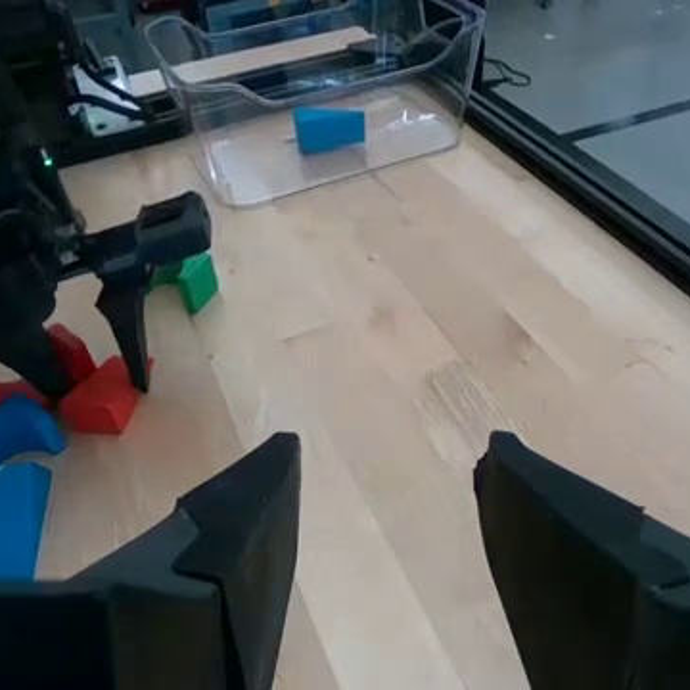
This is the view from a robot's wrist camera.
[request] Would the right arm have the shorter reach to the blue block at (16, 430), if arms stood at the photo's left and right edges? Answer in JSON.
[reply] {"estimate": "no"}
[request] Which way should the gripper move sideways to back away from the blue block at (16, 430), left or right, from the camera's view? Answer in JSON.
[reply] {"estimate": "right"}
